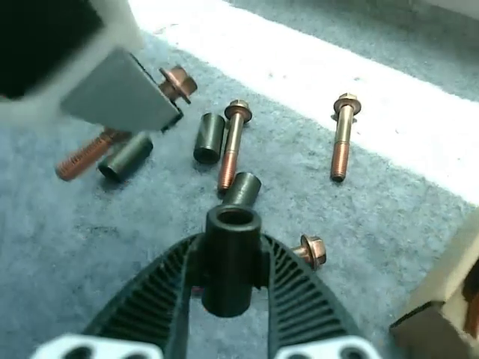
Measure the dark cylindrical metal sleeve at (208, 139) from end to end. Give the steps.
Actual size ≈ 3.6 cm
Edges: (205, 163), (213, 114)
Size in pixels = √((213 - 205)² + (163 - 114)²) = 50 px
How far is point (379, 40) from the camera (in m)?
0.327
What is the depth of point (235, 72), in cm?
28.9
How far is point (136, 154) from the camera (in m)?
0.217
